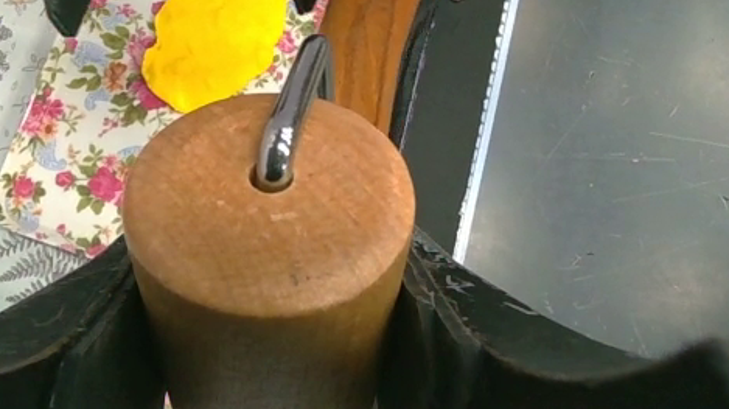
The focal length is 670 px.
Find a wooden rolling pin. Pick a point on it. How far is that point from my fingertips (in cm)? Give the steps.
Where the fingertips would meet: pixel (282, 223), depth: about 14.9 cm
Wooden rolling pin: pixel (268, 268), depth: about 8.4 cm
Ahead = object depth - fingertip depth = 8.4 - 14.9 = -6.5 cm
Right of the fingertips: about -0.1 cm
Down from the fingertips: about -0.3 cm
Total distance = sqrt(ahead^2 + right^2 + down^2) = sqrt((-6.5)^2 + (-0.1)^2 + (-0.3)^2) = 6.5 cm
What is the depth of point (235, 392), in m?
0.10
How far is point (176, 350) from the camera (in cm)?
9.8
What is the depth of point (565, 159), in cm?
55.1
